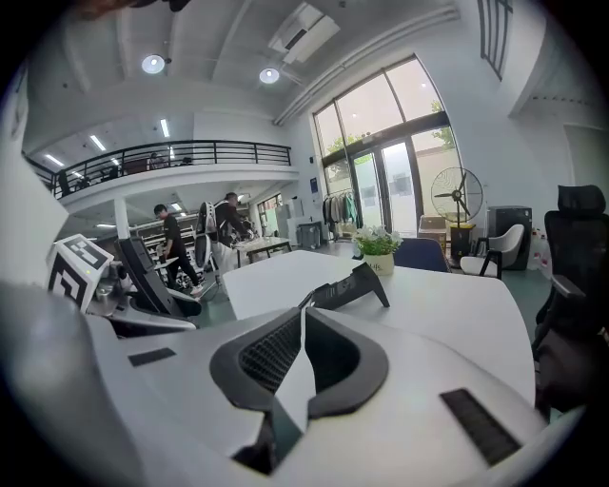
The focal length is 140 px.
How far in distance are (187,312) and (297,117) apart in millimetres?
5892

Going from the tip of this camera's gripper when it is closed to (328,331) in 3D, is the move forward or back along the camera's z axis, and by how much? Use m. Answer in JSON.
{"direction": "back", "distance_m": 0.032}

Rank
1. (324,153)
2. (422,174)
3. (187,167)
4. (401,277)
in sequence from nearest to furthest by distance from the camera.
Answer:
(401,277) < (422,174) < (187,167) < (324,153)

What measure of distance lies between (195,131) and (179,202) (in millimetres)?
2409

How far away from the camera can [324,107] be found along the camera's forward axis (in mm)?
3575

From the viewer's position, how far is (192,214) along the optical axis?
4.894 metres

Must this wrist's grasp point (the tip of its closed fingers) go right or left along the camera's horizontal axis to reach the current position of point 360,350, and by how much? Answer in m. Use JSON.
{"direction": "right", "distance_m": 0.032}

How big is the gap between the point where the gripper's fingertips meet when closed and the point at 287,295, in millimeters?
400

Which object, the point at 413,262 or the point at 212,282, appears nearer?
the point at 413,262

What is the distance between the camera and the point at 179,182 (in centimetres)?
280.3

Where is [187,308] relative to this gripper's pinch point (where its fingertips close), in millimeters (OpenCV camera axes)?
(-160, 46, 51)

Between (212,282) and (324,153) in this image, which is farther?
(324,153)

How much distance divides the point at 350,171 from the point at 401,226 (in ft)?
6.331

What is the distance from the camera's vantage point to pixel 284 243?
1.815m

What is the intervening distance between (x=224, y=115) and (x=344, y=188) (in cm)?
450.2

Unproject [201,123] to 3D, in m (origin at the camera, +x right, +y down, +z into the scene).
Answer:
(-3.108, -3.452, 3.005)

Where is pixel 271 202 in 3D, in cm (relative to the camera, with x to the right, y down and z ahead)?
(-143.8, -156.0, 589.4)

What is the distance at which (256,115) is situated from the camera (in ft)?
12.820

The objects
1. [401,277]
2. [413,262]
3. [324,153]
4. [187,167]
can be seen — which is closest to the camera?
[401,277]

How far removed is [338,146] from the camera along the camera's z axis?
3687 mm

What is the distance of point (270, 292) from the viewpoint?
51.0 cm

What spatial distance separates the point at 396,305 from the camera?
0.316 m

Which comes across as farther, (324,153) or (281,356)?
(324,153)

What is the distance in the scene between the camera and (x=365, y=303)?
0.355 meters

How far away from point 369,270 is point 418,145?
142.19 inches

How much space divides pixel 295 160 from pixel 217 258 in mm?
4262

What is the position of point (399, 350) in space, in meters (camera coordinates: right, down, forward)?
(0.043, 0.052, 0.049)
